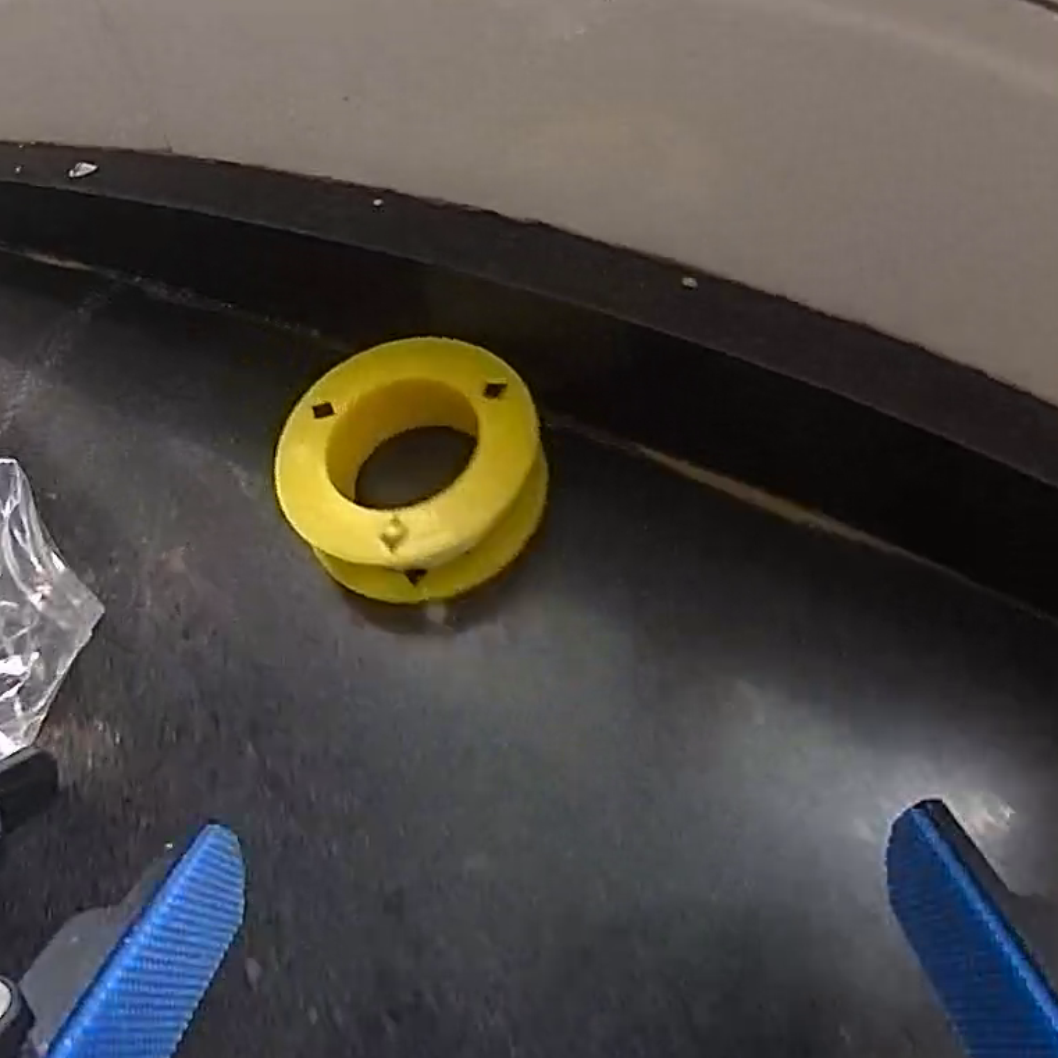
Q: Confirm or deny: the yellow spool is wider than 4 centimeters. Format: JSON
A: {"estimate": true}
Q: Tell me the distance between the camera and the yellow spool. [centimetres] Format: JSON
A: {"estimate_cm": 16.2}
